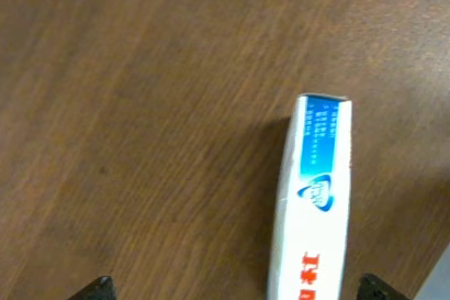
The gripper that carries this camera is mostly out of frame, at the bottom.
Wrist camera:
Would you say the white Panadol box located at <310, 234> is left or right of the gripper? I'd say right.
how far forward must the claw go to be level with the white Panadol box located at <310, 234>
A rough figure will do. The white Panadol box located at <310, 234>: 6 centimetres.
